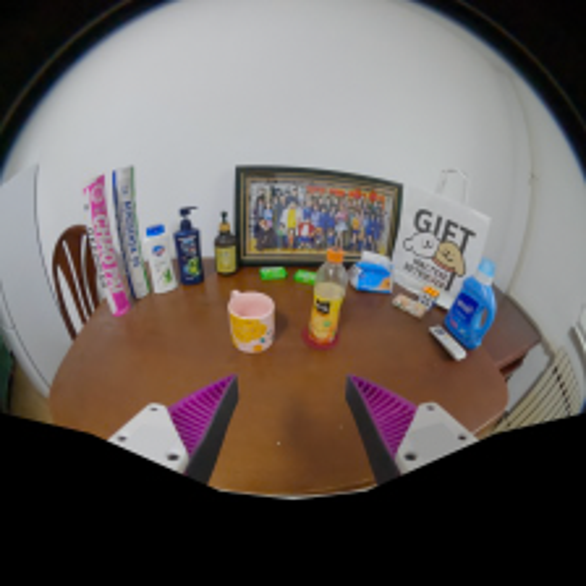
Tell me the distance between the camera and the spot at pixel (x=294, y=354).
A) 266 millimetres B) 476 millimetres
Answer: B
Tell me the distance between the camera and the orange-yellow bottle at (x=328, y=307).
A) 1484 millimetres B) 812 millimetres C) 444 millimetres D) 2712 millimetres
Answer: C
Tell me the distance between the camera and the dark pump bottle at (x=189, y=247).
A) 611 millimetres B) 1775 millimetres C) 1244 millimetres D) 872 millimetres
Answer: A
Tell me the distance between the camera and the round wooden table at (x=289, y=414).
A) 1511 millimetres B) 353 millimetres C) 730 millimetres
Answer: B
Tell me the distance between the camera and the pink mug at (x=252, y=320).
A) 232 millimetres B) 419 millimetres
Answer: B
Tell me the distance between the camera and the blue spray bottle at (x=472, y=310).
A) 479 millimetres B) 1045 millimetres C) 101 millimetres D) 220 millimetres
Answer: A
